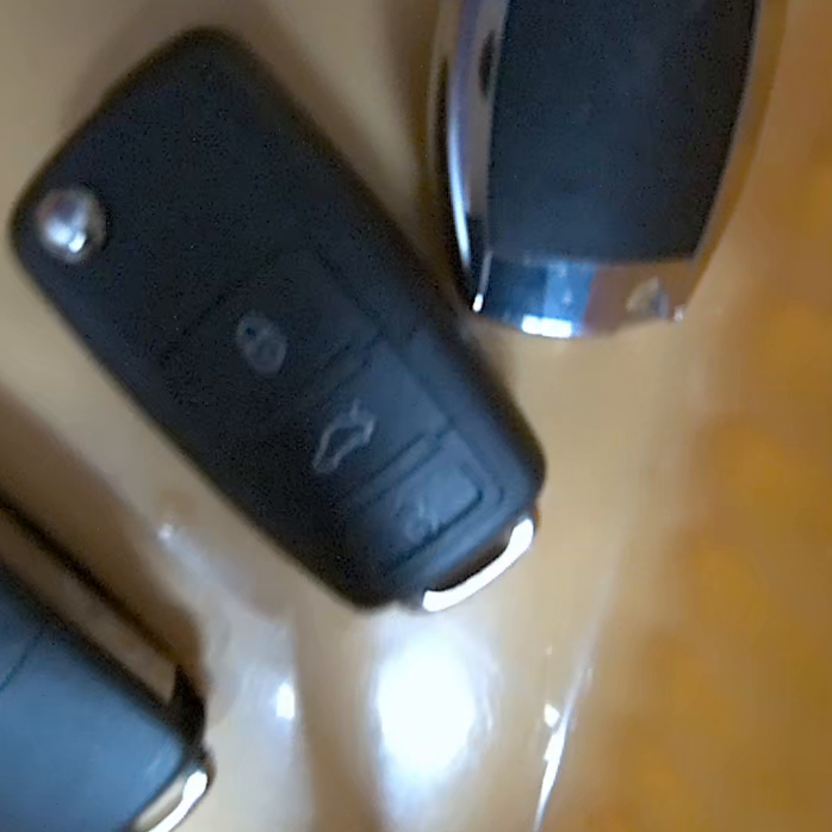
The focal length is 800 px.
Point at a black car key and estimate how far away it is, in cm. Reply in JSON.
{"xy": [209, 244], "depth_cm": 8.5}
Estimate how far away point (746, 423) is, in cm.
11.1
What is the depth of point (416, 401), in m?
0.092
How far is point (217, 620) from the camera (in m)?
0.118
